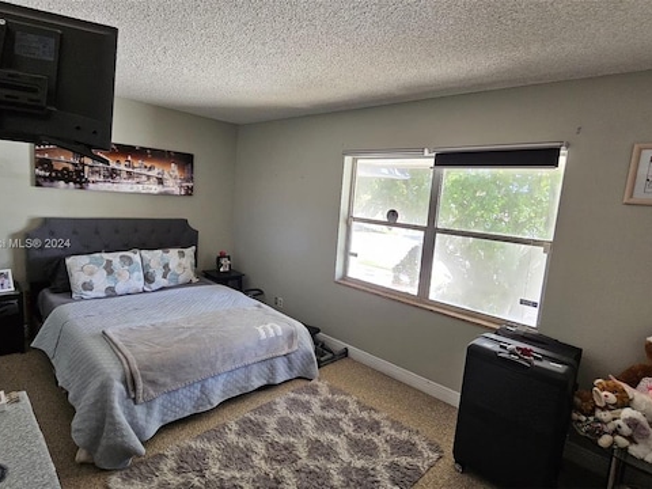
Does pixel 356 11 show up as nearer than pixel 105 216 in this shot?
Yes

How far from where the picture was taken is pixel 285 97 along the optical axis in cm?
289

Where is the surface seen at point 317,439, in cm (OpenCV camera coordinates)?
(-5, 118, 215)

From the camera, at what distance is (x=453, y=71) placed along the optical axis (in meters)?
2.08

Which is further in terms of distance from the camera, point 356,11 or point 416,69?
point 416,69

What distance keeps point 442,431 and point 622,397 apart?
1.03 m

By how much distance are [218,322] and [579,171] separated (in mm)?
2509

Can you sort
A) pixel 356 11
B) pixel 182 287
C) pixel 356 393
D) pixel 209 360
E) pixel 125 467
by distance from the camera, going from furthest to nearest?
1. pixel 182 287
2. pixel 356 393
3. pixel 209 360
4. pixel 125 467
5. pixel 356 11

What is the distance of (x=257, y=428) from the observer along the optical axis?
7.25 feet

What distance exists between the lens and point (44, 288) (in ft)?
10.2

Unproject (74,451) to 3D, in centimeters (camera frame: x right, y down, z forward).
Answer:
(-135, 112, 193)

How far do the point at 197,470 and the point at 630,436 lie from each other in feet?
6.81

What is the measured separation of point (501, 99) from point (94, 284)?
11.2 feet

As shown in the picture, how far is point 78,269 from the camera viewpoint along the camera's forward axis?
2986 mm

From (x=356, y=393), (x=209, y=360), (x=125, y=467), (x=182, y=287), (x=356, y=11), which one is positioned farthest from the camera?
(x=182, y=287)

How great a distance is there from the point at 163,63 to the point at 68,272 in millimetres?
1917

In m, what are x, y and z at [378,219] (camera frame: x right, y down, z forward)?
(0.47, -0.22, 3.17)

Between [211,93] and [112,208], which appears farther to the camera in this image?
[112,208]

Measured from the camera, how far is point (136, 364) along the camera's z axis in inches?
78.5

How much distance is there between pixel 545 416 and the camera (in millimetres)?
1683

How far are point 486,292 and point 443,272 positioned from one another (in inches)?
13.9

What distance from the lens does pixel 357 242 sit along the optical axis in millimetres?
3343

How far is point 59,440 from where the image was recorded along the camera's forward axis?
200 centimetres
